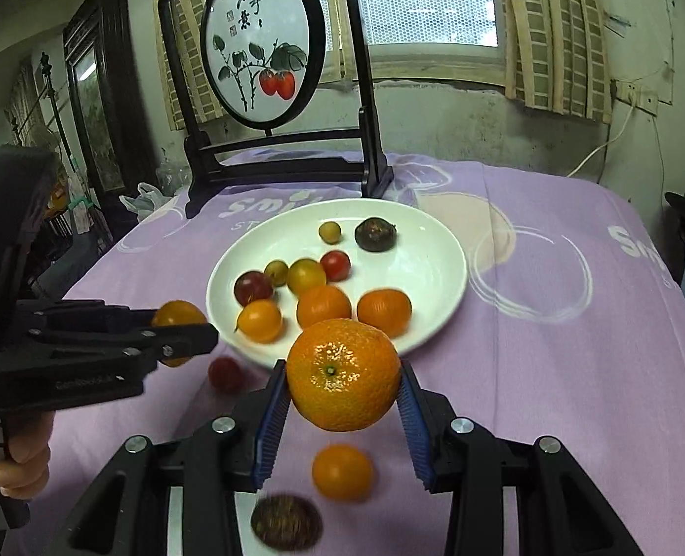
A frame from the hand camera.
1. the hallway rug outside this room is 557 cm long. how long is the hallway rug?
557 cm
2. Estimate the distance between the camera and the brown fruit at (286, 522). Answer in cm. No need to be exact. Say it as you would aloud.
thirteen centimetres
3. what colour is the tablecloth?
the tablecloth is light purple with pale printed designs.
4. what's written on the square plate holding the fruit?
the plate is round, not square, and no writing shows on it
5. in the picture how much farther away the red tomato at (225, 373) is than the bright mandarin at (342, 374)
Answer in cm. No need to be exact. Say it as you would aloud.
twelve centimetres
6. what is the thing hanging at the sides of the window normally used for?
blocking light or giving privacy
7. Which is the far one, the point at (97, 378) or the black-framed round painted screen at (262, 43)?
the black-framed round painted screen at (262, 43)
